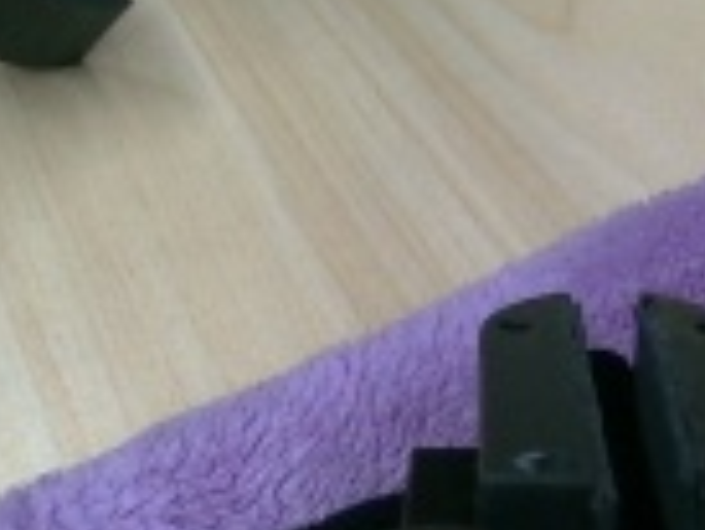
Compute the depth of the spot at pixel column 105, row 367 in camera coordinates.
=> 0.147 m
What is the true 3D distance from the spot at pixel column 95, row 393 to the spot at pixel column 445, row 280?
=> 0.046 m
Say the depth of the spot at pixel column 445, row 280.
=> 0.146 m
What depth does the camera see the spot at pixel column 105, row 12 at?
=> 0.161 m
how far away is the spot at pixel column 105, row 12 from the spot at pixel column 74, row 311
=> 0.042 m
